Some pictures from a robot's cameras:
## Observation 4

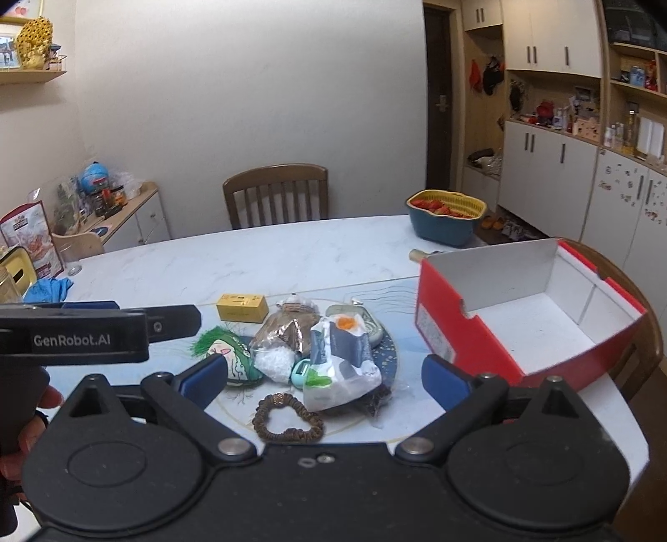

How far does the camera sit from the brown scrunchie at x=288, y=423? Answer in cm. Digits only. 31.5
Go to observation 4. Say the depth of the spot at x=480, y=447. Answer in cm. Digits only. 5.2
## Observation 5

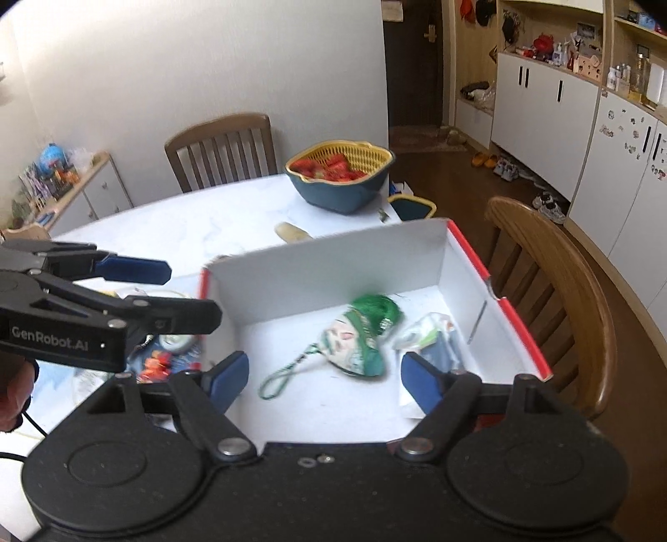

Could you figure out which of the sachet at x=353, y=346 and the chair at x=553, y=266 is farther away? chair
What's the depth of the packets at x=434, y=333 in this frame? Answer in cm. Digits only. 30.1
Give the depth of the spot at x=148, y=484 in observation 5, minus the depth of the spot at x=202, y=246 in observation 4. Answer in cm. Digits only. -66.1
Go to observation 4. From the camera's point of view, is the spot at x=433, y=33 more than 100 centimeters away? yes
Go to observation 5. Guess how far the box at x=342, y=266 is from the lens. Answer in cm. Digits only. 35.6
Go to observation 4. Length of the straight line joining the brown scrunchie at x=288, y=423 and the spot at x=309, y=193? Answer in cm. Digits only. 118.0
